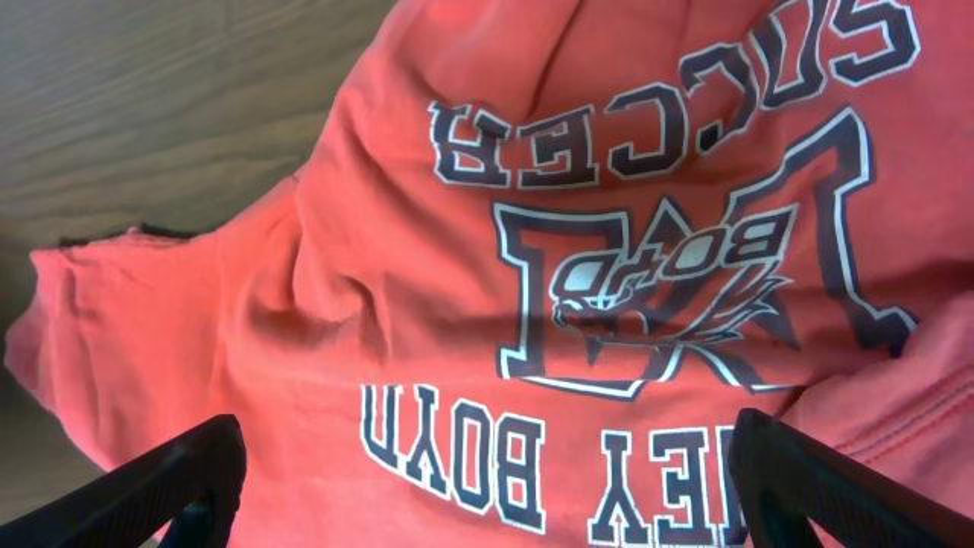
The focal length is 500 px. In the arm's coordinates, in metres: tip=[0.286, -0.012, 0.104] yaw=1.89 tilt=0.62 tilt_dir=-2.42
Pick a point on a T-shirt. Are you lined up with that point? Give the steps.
T-shirt: at (396, 274)
Going straight down, the gripper lands at: (555, 393)
Gap right in the image: about -0.069 m
Gap up in the image: about 0.049 m
Image right, in the arm's axes = (cos(yaw), sin(yaw)) = (cos(1.89), sin(1.89)) = (-0.314, 0.949)
Image up, in the arm's axes = (-sin(yaw), cos(yaw)) = (-0.949, -0.314)
Move = gap right * image right + gap up * image up = -0.069 * (-0.314, 0.949) + 0.049 * (-0.949, -0.314) = (-0.025, -0.081) m
Goal = tip + move = (0.286, -0.012) + (-0.025, -0.081) = (0.261, -0.093) m
Length of the move = sqrt((-0.025)^2 + (-0.081)^2) = 0.085 m
Lined up (within 0.02 m)? 0.085 >= 0.02, so no
